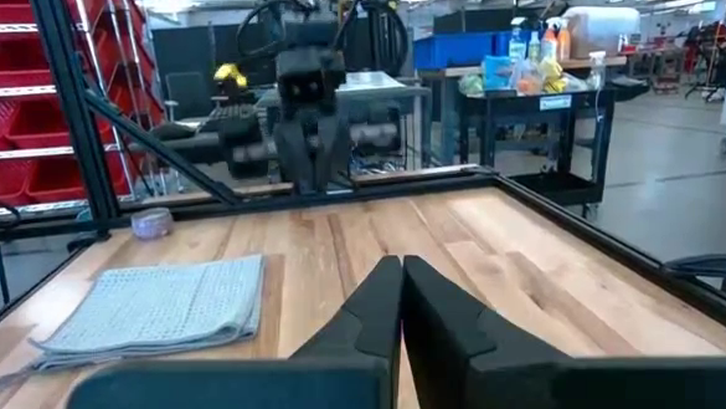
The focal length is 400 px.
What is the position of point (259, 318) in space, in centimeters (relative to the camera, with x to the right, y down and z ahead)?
(-10.8, 12.0, 42.6)

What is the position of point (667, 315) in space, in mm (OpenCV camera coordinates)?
(291, 106, 384)

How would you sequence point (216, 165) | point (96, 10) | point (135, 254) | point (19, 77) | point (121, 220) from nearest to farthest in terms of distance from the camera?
point (135, 254) → point (121, 220) → point (216, 165) → point (19, 77) → point (96, 10)

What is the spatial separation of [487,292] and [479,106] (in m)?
2.12

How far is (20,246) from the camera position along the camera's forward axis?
708 mm

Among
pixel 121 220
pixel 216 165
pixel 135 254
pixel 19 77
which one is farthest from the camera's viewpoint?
pixel 19 77

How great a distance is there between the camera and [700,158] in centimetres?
328.9

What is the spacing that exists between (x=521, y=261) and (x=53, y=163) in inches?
112.00

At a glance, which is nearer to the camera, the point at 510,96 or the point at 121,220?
the point at 121,220

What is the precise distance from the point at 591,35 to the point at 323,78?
2526 millimetres

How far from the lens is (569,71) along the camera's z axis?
238.6cm

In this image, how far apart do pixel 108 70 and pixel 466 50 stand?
86.38 inches

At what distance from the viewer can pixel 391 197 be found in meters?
0.77

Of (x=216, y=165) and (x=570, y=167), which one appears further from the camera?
(x=570, y=167)

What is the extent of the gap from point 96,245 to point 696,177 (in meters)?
3.87

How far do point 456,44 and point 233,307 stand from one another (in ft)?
7.78

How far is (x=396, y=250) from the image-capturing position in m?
0.56

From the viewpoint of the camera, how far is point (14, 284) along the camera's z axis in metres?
0.59

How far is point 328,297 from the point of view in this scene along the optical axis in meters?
0.46

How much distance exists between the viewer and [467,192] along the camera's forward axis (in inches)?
30.71

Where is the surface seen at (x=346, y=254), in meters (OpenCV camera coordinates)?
(-0.022, 0.068, 0.557)

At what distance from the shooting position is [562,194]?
8.001ft

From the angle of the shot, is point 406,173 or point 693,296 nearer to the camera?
point 693,296
